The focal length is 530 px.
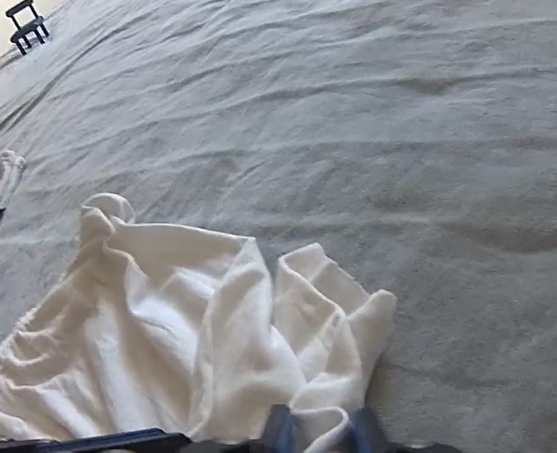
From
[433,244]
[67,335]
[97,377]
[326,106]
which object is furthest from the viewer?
[326,106]

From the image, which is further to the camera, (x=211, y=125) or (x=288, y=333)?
(x=211, y=125)

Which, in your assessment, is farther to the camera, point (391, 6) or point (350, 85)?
point (391, 6)

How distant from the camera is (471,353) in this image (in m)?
0.17

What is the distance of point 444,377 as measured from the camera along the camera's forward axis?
169 millimetres

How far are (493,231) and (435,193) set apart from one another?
0.120 feet

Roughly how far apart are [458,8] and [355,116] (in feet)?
0.43

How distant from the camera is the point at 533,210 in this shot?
7.79 inches

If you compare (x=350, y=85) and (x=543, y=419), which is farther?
(x=350, y=85)

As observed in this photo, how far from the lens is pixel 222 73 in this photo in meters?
0.42

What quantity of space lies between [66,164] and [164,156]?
14.0cm

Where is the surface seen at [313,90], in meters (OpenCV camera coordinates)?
(0.022, -0.089, 0.335)

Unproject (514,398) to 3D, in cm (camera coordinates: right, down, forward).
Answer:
(7.7, 5.5, 15.2)

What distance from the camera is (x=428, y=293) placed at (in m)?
0.20

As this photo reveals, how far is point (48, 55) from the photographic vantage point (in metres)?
0.86

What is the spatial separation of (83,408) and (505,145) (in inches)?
9.39

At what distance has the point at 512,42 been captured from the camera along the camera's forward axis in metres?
0.28

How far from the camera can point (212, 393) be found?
176 millimetres

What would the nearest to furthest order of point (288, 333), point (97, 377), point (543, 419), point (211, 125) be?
point (543, 419) → point (288, 333) → point (97, 377) → point (211, 125)

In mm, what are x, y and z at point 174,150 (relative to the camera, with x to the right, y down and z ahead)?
(-74, -55, 366)

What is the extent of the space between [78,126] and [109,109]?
0.132 ft

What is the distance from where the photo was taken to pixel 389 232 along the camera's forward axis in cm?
22.4

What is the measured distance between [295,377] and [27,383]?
18.0 cm
